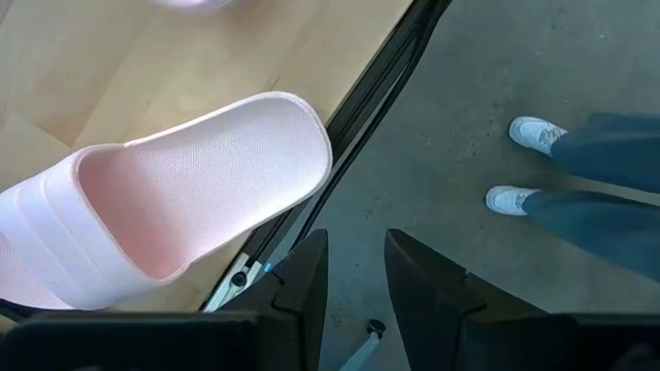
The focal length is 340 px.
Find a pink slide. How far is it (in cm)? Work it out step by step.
Position in the image: (140, 204)
Edge pixels: (134, 140), (184, 270)
Size in pixels = √((184 - 134)² + (270 - 140)²) = 139 px
Physical size ≈ 9.6 cm
Depth = focal length · physical size / size in pixels = 340 · 9.6 / 139 = 23.5 cm
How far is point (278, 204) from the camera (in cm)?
23.7
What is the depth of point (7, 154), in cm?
25.1
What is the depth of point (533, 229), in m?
1.163
